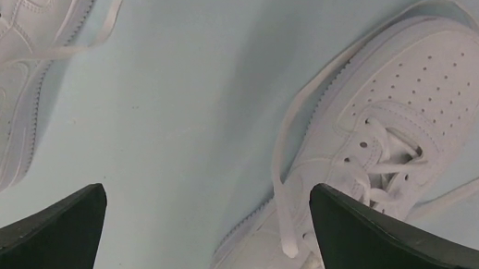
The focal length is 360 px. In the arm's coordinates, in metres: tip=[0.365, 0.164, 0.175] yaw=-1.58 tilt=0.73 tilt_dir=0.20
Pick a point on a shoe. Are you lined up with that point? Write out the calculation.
Shoe: at (391, 123)
Where the gripper would land if lowered straight down: (243, 136)
Offset right in the image ≈ 0.095 m
Offset up in the image ≈ 0.020 m
Image right, in the arm's axes = (cos(yaw), sin(yaw)) = (cos(-1.58), sin(-1.58)) = (-0.009, -1.000)
Image up, in the arm's axes = (-sin(yaw), cos(yaw)) = (1.000, -0.009)
Move = offset right · image right + offset up · image up = 0.095 · (-0.009, -1.000) + 0.020 · (1.000, -0.009) = (0.019, -0.095) m
New position = tip + move = (0.365, 0.164) + (0.019, -0.095) = (0.384, 0.069) m
Distance to move = √(0.019² + (-0.095)²) = 0.097 m
Lined up (within 0.02 m)? 0.097 ≥ 0.02, so no
